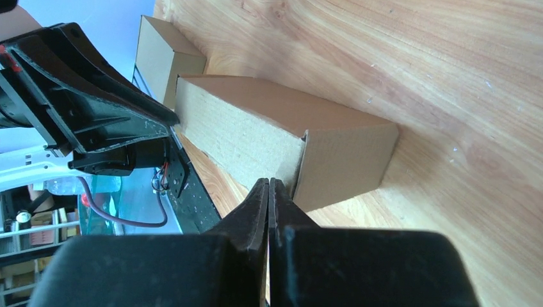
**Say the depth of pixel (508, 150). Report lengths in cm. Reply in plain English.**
From the viewpoint of this photo, pixel (508, 150) is 14.9cm away.

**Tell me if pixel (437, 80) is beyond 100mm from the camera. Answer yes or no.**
Yes.

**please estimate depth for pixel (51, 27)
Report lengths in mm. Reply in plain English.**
From the viewpoint of this photo, pixel (51, 27) is 223mm away.

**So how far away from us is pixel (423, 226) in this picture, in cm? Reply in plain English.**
In camera coordinates, pixel (423, 226) has a depth of 18.4cm.

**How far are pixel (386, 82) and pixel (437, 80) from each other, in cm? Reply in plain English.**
As the crow flies, pixel (386, 82) to pixel (437, 80) is 3.4cm.

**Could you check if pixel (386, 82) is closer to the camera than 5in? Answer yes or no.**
No.

